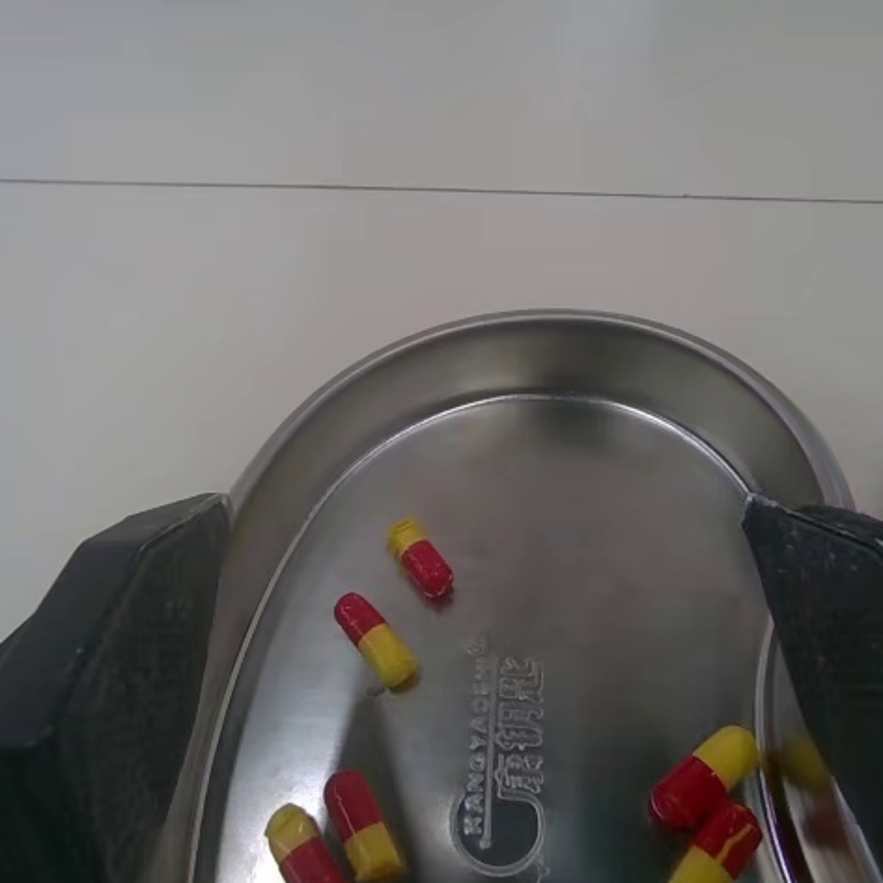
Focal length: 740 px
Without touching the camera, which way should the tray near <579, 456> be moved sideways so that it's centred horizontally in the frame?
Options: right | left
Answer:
left
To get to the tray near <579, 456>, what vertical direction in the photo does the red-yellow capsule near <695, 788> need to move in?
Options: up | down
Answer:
up
